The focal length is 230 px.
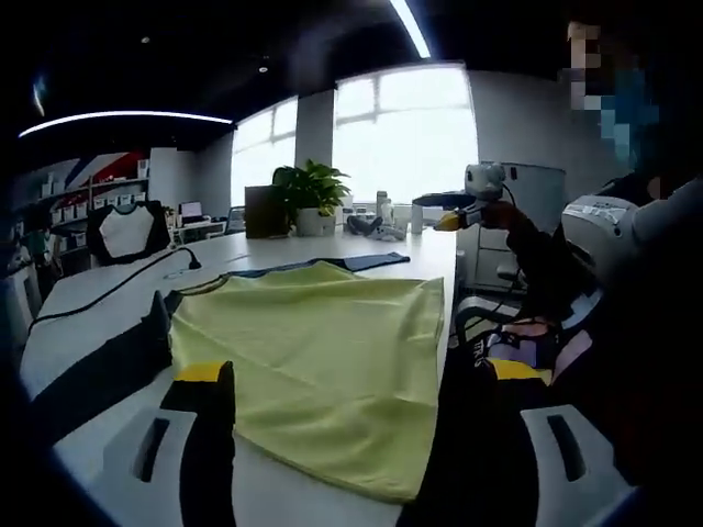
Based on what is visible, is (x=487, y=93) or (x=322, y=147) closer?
(x=487, y=93)

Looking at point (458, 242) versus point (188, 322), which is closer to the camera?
point (188, 322)

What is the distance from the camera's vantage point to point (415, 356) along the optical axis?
0.197 m

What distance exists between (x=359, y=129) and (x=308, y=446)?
2971 millimetres

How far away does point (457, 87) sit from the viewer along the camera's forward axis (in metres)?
1.859

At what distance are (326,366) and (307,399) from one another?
0.142ft

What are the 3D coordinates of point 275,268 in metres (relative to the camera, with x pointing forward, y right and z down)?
(0.497, -0.193, 0.017)

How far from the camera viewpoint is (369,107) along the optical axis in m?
2.381

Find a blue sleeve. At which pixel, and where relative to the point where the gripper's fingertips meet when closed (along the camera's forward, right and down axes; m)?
(368,262), offset (0.435, 0.023, -0.046)

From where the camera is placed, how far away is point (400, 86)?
2.141 meters

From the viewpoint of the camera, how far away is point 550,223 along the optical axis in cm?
156.9

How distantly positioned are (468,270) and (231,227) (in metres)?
2.976

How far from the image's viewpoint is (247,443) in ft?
0.326

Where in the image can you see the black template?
[99, 368]

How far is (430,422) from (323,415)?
0.240 feet

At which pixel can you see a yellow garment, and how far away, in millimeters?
(319, 357), 200 millimeters

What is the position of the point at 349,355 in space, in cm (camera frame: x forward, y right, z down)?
(20.3, -1.0, 8.8)

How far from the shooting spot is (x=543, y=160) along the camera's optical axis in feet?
5.263

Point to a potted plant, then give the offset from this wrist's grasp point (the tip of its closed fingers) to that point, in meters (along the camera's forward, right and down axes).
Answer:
(311,187), offset (0.891, -0.224, -0.394)

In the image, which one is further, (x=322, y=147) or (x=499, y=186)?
(x=322, y=147)

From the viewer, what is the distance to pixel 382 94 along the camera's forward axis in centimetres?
226.7
